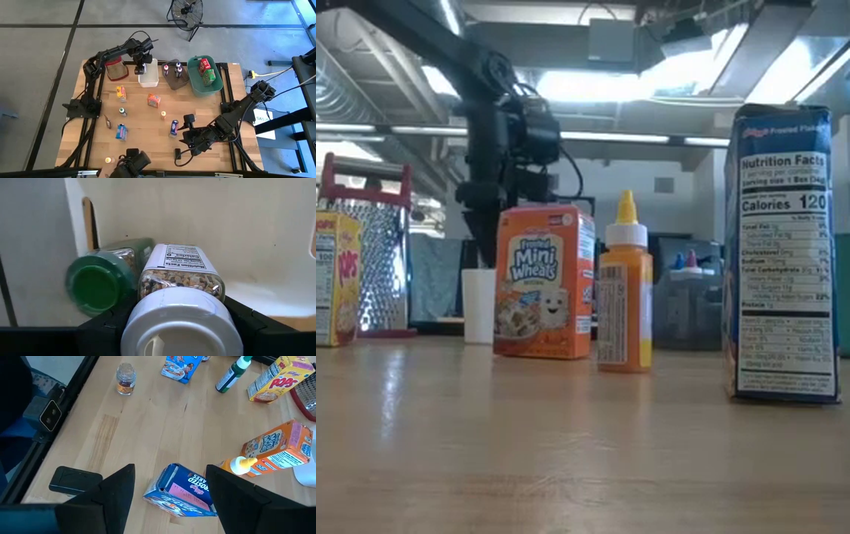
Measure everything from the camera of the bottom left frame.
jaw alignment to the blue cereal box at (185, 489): 2 centimeters right and 6 centimeters down.
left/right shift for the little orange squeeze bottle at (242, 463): 12 centimeters right.
